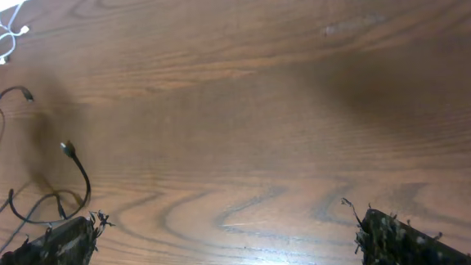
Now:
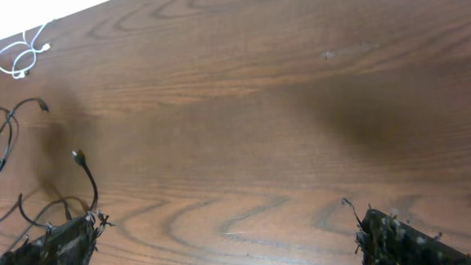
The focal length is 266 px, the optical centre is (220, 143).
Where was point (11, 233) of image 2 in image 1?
[7, 227]
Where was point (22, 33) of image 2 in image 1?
out of view
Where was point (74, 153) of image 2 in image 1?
[63, 145]
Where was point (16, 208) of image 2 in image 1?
[8, 206]
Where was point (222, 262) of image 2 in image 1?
[220, 255]
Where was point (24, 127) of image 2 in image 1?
[9, 117]
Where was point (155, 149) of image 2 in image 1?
[146, 138]
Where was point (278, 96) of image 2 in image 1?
[274, 78]
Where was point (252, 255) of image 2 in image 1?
[250, 247]
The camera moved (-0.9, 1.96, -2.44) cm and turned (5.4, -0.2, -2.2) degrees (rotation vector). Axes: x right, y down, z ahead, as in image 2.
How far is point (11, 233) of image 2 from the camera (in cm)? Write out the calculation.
Match in image 1: (7, 227)
Lens distortion: small
Corrected for the turn = (7, 227) rotated by (-5.4, 0.2, 2.2) degrees = (-2, 247)
Parallax in y = 247 - 233 = 14 px
Pixels from centre = 247 - 143 = 104 px
Depth = (focal length * move down - pixels from centre * move ahead) / parallax = (266 * 1.96 - 104 * (-2.44)) / 14 = (521.36 - (-253.76)) / 14 = 775.12 / 14 = 55.4 cm
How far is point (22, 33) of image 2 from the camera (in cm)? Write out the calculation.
Match in image 1: out of view, so can't triangulate
Estimated depth ≈ 81.3 cm
